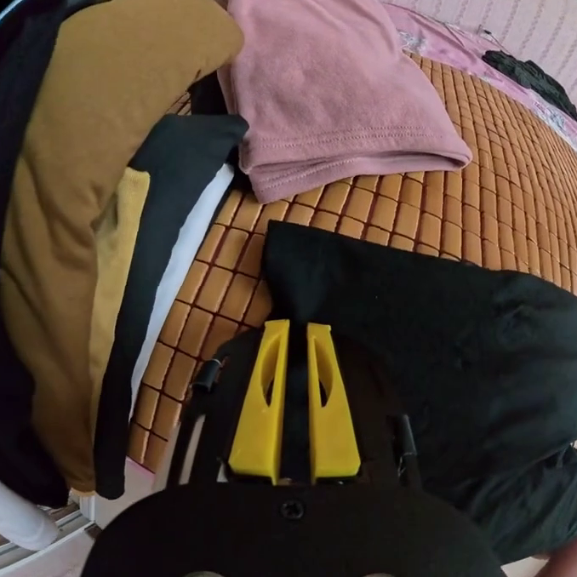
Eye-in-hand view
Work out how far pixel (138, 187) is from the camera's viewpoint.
10.3 centimeters

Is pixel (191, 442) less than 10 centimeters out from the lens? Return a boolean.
true

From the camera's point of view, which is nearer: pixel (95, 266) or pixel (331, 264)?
pixel (95, 266)

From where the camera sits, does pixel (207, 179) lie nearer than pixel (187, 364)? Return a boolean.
true

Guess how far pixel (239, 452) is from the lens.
5.8 centimeters

